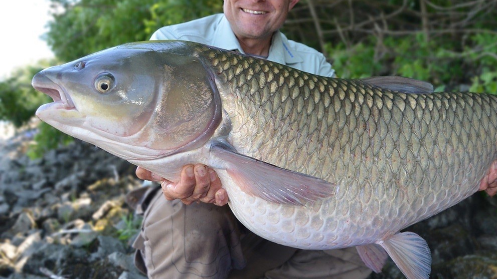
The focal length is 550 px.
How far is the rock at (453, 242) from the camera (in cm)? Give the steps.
Opposite edges: (430, 247), (471, 236)
Actual size: about 22.1 cm
Apparent size = sqrt((471 - 430)^2 + (247 - 236)^2) = 42 px
Depth = focal length * actual size / apparent size = 550 * 22.1 / 42 = 289.4 cm
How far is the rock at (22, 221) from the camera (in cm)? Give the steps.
Opposite edges: (11, 233), (33, 216)
Actual size: about 20.8 cm
Apparent size = sqrt((33 - 11)^2 + (233 - 216)^2) = 28 px
Depth = focal length * actual size / apparent size = 550 * 20.8 / 28 = 408.6 cm
